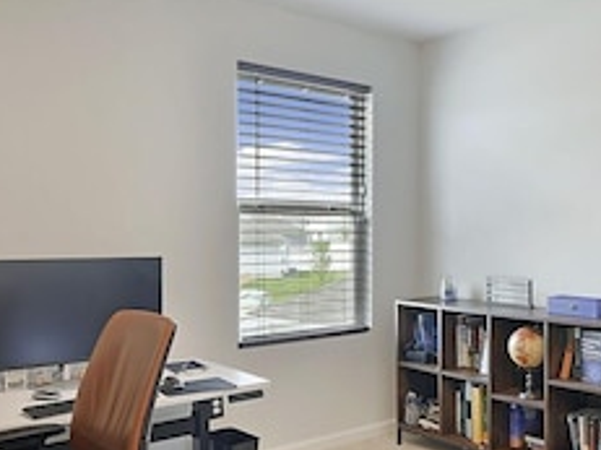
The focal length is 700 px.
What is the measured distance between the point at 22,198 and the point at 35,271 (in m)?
0.47

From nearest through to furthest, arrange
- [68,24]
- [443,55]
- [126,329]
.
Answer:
[126,329] < [68,24] < [443,55]

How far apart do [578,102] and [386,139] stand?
128 cm

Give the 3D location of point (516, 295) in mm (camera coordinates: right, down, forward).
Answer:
(1240, 399, 3812)

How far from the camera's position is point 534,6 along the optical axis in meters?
3.71

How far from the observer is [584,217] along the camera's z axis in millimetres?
3536

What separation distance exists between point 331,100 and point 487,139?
969 mm

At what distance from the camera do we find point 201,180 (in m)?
3.84

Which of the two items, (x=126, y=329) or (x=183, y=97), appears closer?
(x=126, y=329)

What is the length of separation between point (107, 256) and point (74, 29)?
105 centimetres

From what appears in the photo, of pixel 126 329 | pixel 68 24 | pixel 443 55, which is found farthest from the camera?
pixel 443 55

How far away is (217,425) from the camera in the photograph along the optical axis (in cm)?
378

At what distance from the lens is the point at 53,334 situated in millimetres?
3117

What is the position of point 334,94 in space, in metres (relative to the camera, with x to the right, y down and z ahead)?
(0.24, -0.78, 4.30)

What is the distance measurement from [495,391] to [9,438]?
2261mm

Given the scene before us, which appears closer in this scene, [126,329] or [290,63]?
[126,329]

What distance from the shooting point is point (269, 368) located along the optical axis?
4000 millimetres

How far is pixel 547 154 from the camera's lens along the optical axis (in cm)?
374

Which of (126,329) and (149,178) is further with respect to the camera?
(149,178)

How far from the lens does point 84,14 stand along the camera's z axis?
11.6ft

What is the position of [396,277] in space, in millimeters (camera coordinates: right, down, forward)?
(653, 339, 4502)

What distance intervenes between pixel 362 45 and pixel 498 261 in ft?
5.12

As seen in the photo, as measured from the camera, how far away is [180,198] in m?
3.79
